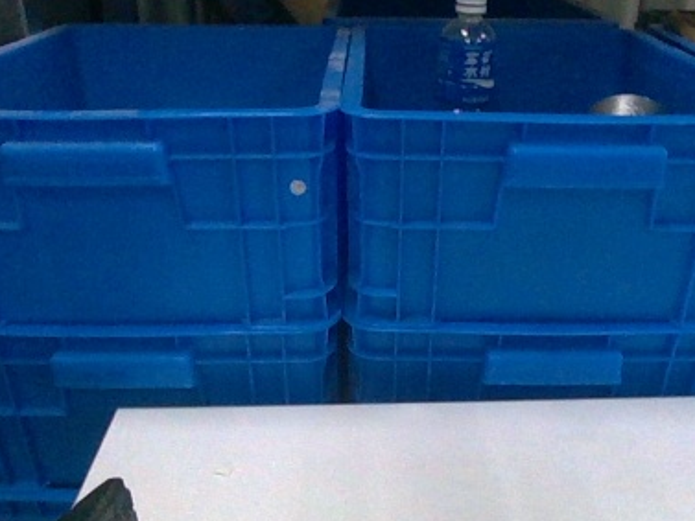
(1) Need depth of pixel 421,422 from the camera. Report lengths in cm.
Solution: Roughly 52.1 cm.
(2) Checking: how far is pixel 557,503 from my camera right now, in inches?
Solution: About 17.5 in from the camera.
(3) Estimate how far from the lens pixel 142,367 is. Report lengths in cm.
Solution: It's about 53.7 cm away.
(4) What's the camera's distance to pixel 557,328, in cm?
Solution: Looks like 53.7 cm.
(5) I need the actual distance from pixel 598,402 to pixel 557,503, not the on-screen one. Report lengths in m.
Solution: Straight line: 0.119 m.
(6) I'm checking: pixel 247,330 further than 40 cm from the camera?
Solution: Yes.
